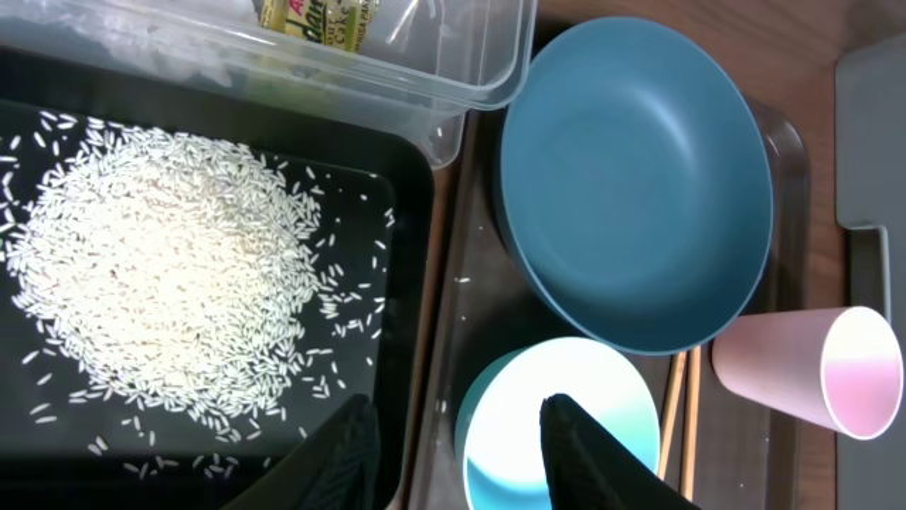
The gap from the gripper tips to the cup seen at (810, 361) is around 0.268 meters.
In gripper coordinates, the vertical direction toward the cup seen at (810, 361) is down.
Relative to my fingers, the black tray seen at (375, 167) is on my left.
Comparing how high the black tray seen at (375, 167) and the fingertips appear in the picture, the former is higher.
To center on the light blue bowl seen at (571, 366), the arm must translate right.
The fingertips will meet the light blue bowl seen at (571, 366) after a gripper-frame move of 0.069 meters to the right, 0.109 meters down and 0.148 meters forward.
